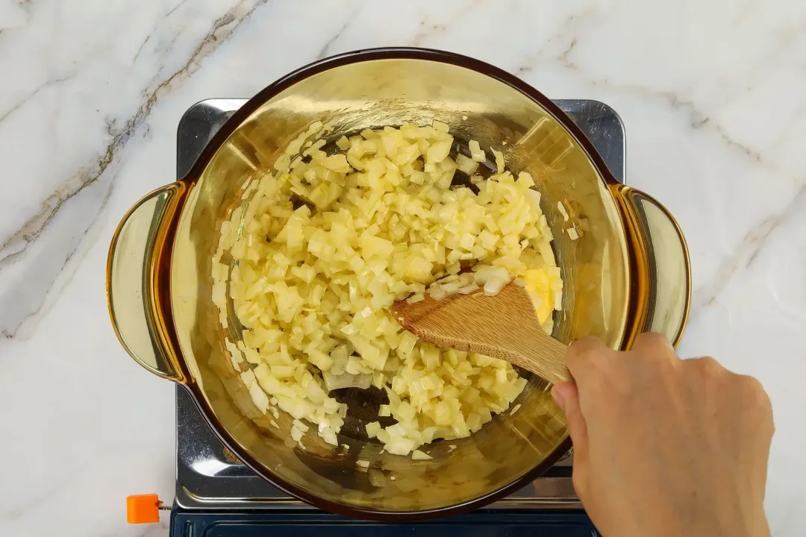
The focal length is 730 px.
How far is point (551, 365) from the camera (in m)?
0.357
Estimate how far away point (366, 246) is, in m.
0.423
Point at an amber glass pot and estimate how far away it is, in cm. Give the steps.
Pixel: (360, 97)
Endpoints: (110, 310), (683, 237)
Apparent span = √((683 - 110)² + (310 - 237)²) = 578 px
Real span ≈ 30.8 cm
Depth = focal length · real span / apparent span = 730 · 30.8 / 578 = 38.9 cm
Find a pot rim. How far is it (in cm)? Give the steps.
Pixel: (222, 140)
Endpoints: (363, 517), (395, 47)
Apparent span = √((395 - 363)² + (517 - 47)²) = 471 px
Real span ≈ 23.6 cm
Depth = focal length · real span / apparent span = 730 · 23.6 / 471 = 36.6 cm
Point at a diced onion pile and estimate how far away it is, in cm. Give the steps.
Pixel: (369, 264)
Endpoints: (241, 373), (529, 174)
Apparent span = √((529 - 241)² + (373 - 174)²) = 350 px
Real span ≈ 20.6 cm
Depth = focal length · real span / apparent span = 730 · 20.6 / 350 = 43.0 cm
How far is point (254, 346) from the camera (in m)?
0.428
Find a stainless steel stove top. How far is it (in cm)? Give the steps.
Pixel: (237, 479)
Endpoints: (175, 495), (614, 112)
Apparent span = √((614 - 175)² + (495 - 112)²) = 583 px
Real span ≈ 34.8 cm
Depth = focal length · real span / apparent span = 730 · 34.8 / 583 = 43.6 cm
